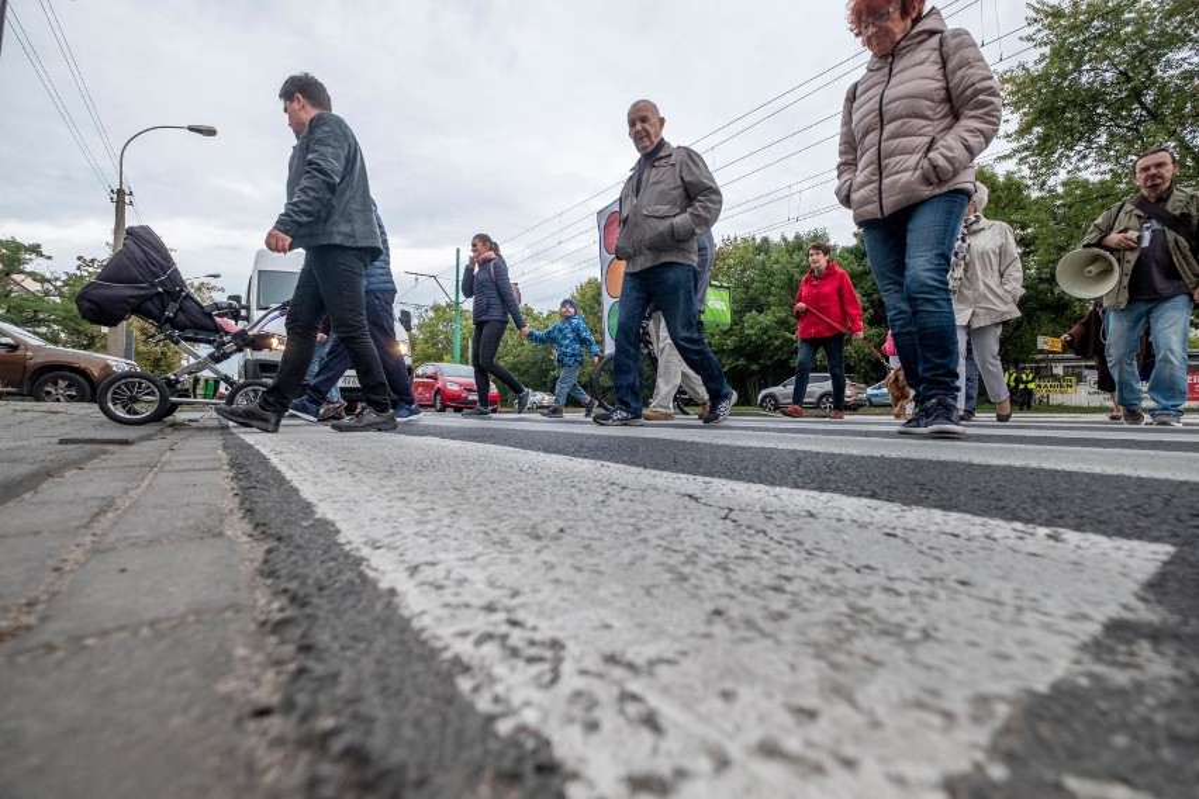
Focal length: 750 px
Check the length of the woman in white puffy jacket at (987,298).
146 cm
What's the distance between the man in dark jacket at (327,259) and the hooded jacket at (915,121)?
257 cm
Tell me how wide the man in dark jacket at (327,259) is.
50 cm
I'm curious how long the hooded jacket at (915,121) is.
87 cm
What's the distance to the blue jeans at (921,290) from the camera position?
291 cm
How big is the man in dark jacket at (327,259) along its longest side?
160 cm
